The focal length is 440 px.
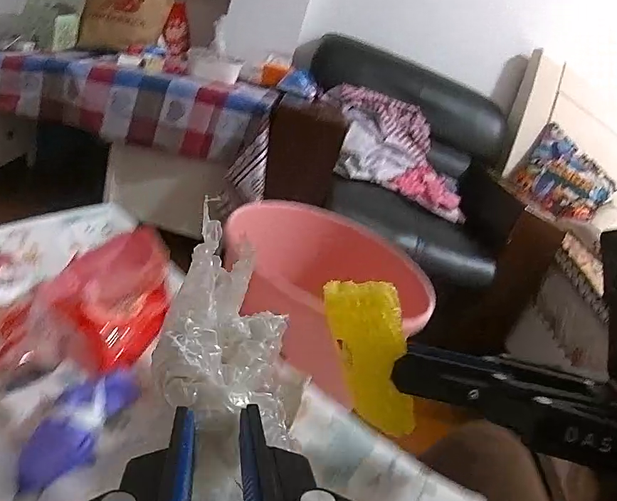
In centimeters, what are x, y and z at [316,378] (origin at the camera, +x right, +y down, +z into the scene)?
(0.9, 11.5, 38.6)

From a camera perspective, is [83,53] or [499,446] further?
[83,53]

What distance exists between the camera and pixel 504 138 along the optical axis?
1.636m

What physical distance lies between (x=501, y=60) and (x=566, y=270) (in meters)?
0.982

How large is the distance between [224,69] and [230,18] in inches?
17.51

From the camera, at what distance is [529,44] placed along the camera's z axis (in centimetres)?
159.3

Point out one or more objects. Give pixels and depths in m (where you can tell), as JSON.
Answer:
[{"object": "red bag", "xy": [115, 309], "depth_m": 0.280}, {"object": "checkered side table", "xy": [80, 89], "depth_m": 1.002}, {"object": "crumpled clear plastic wrap", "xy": [222, 347]}, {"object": "purple wrapper", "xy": [74, 433], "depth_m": 0.186}, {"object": "black sofa", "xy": [457, 119], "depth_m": 1.535}]

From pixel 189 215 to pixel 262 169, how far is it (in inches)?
11.55

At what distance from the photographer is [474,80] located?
1.677 meters

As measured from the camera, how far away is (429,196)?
51.96 inches

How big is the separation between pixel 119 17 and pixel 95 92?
42.6cm

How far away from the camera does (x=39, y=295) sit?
232mm

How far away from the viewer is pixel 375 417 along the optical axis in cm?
20.3

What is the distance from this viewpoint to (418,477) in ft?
0.860

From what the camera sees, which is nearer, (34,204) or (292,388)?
(292,388)

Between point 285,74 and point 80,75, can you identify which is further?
point 285,74

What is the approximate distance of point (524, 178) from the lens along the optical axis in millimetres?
1589

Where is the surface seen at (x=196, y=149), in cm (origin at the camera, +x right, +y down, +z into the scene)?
(-28.4, -27.2, 111.1)
